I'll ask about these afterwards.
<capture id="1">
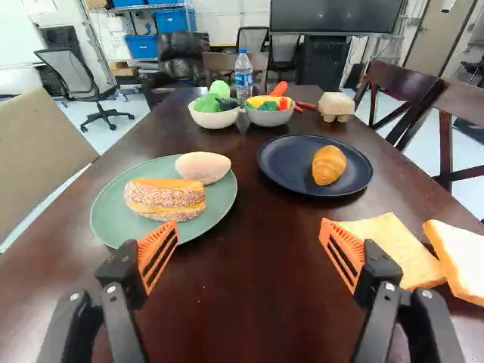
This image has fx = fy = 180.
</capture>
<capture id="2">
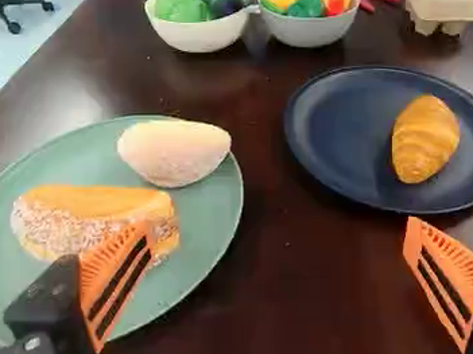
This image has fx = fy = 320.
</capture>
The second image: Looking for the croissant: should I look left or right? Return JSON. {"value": "right"}
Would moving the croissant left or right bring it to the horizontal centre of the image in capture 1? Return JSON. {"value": "left"}
